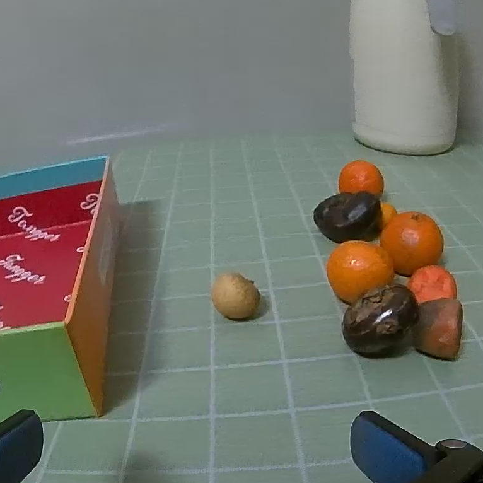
<question>On the horizontal interval spanning the centers of the cream jug @ (404, 43) and the small tan round fruit @ (235, 295), which end, left or right, is the small tan round fruit @ (235, 295) at?</question>
<answer>left</answer>
<question>Which way would a fan aimed from the cream jug @ (404, 43) at the small tan round fruit @ (235, 295) push the air, left or right as seen by the camera?</question>
<answer>left</answer>
<question>If the camera fired its flash, would the small tan round fruit @ (235, 295) catch more of that light than the cream jug @ (404, 43)?</question>
<answer>yes</answer>
